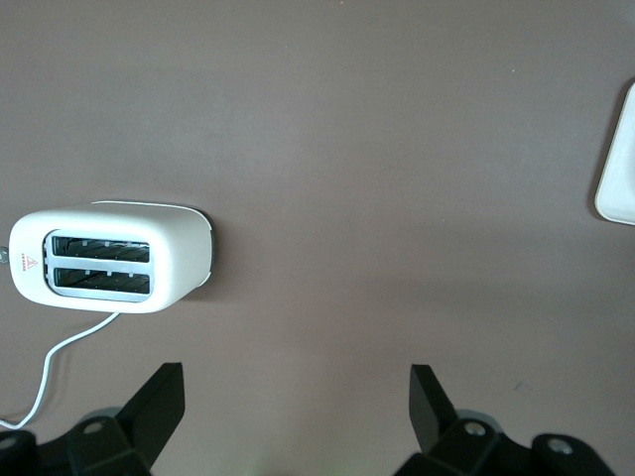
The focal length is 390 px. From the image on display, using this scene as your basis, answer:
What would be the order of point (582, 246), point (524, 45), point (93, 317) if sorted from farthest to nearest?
point (93, 317) > point (582, 246) > point (524, 45)

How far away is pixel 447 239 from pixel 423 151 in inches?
5.76

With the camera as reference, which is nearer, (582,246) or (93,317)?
(582,246)

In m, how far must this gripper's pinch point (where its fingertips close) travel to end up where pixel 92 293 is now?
0.447

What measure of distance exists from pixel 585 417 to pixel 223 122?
78.6 cm

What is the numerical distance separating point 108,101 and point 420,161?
505mm

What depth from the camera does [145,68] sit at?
0.599 meters

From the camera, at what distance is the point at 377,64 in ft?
1.908

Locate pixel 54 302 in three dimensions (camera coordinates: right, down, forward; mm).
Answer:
(-354, 81, 506)

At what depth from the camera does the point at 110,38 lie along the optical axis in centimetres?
59.4

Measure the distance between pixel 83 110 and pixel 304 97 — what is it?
35.7 centimetres

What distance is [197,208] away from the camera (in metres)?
0.632

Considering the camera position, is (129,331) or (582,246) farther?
(129,331)

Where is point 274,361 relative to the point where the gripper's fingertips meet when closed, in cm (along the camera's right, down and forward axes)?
(-7.0, 14.5, 50.5)

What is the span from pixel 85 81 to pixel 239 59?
25.1 centimetres

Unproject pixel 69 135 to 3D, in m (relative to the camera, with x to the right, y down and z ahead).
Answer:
(-0.409, -0.175, 0.622)

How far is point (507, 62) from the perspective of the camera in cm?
57.2

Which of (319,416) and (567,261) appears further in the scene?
(319,416)

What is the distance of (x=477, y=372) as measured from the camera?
2.144ft

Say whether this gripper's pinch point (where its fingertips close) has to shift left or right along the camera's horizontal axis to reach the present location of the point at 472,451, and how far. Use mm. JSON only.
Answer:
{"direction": "right", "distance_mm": 48}

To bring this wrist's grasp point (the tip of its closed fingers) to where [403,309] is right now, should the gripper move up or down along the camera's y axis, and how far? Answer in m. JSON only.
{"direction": "down", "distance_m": 0.051}

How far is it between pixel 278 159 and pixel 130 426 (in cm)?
53.2

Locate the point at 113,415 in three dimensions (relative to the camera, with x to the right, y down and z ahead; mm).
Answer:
(-64, 53, 117)

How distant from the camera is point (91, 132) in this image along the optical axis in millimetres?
620

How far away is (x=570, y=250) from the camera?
612 millimetres

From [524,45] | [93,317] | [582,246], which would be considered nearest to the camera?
[524,45]

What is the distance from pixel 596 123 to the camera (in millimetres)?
579
